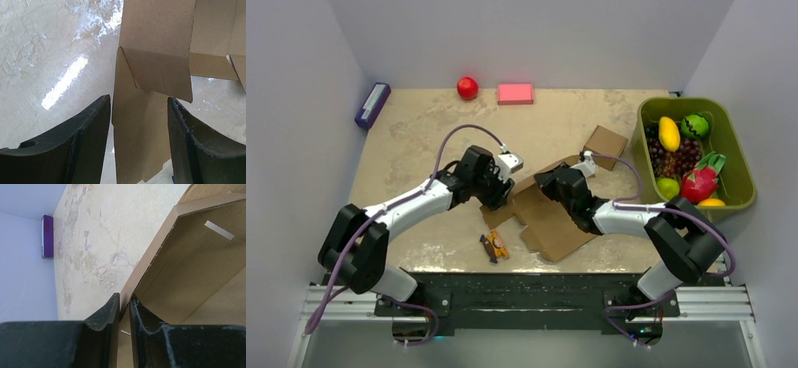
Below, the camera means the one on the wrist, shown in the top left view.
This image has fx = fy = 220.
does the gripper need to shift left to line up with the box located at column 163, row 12 No
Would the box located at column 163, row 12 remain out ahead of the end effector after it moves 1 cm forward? Yes
